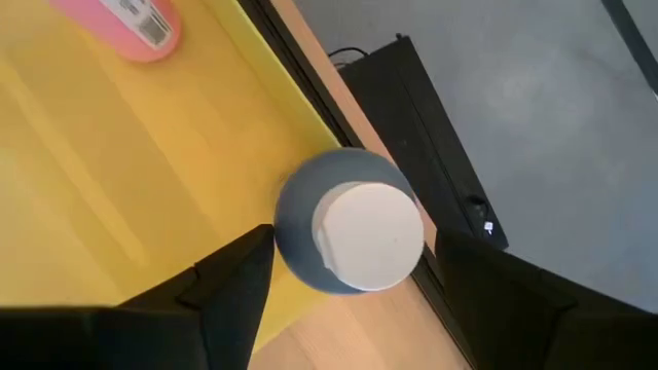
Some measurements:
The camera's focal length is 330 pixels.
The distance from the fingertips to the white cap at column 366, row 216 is 2.7 centimeters.
